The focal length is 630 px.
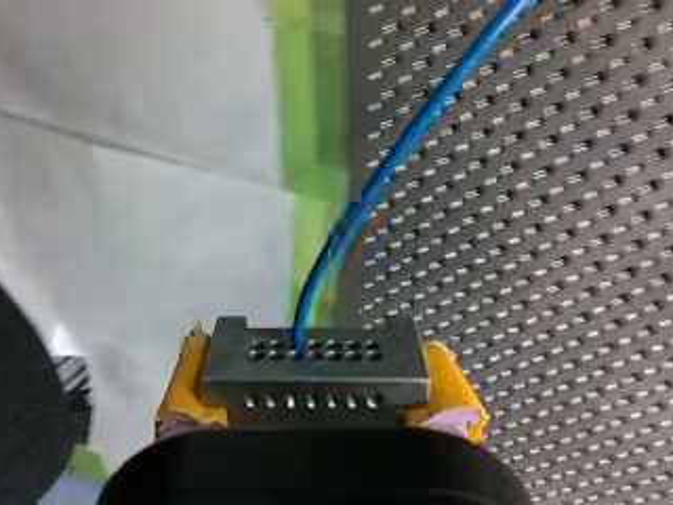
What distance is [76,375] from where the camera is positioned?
29.30 inches

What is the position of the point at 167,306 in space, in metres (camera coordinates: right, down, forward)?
(-0.164, 0.052, 0.607)

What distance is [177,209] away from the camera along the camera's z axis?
0.534 m

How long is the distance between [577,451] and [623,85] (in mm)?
280

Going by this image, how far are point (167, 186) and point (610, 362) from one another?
1.199 feet

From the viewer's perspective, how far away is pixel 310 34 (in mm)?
419

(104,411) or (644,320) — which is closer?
(644,320)

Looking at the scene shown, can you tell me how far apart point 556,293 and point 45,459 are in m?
0.610

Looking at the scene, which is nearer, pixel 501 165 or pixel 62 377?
pixel 501 165

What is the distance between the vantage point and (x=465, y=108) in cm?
40.5

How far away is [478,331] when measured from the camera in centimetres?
47.8

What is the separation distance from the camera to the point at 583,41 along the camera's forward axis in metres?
0.366

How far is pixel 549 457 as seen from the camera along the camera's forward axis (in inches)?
20.00

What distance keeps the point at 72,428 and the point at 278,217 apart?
45.3 cm

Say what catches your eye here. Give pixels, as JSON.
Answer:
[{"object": "blue cable", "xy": [404, 148]}, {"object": "grey connector", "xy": [314, 369]}]

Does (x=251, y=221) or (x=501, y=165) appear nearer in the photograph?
(x=501, y=165)

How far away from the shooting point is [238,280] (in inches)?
21.53

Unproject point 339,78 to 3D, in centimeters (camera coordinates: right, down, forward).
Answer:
(0.2, -11.5, 42.6)
